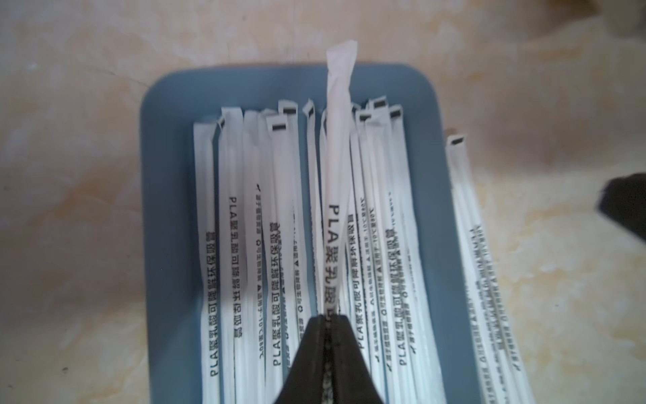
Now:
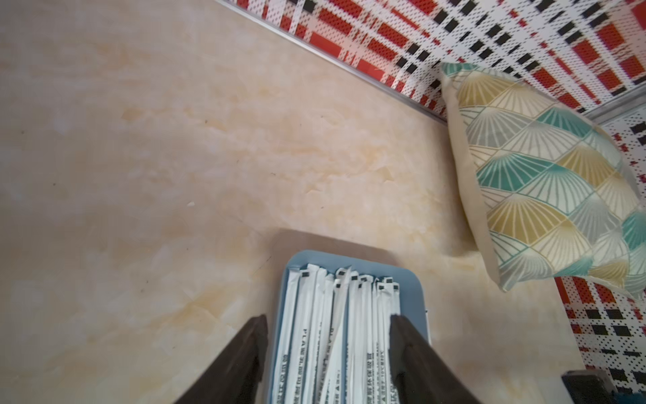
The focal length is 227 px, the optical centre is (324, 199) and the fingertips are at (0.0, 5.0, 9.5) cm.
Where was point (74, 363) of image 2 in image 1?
out of view
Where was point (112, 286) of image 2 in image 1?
out of view
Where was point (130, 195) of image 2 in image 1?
out of view
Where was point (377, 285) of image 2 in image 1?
[356, 116]
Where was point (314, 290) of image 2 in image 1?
[241, 143]
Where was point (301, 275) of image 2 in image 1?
[217, 126]
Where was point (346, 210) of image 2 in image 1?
[291, 11]
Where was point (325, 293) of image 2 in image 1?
[259, 143]
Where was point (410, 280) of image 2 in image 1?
[418, 92]
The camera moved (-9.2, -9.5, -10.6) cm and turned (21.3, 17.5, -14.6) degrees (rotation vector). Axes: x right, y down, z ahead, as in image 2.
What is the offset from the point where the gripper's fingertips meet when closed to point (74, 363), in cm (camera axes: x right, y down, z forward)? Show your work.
Match in image 1: out of view, so can't triangulate
Estimated depth ≈ 16.1 cm
Right of the camera ≈ -17.9 cm
Down from the camera ≈ 10.9 cm
Offset = (right, down, depth) − fingertips = (-17.9, 10.9, 16.1) − (0.0, 5.0, 9.5) = (-17.9, 5.9, 6.6) cm
Would closing now pinch that exact spot? no
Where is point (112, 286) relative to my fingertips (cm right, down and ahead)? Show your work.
Match in image 1: out of view, so can't triangulate
Estimated depth ≈ 18.4 cm
Right of the camera ≈ -17.3 cm
Down from the camera ≈ 6.6 cm
Offset = (right, down, depth) − fingertips = (-17.3, 6.6, 18.4) − (0.0, 5.0, 9.5) = (-17.3, 1.6, 8.9) cm
Would closing now pinch that exact spot? no
